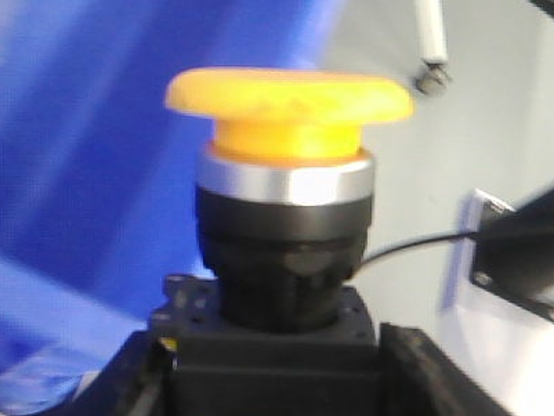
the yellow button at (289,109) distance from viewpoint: 9 centimeters
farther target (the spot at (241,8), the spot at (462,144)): The spot at (462,144)
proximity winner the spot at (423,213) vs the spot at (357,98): The spot at (357,98)
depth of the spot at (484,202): 55 centimeters
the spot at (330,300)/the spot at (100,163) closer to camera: The spot at (330,300)
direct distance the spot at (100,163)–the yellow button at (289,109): 33 centimeters
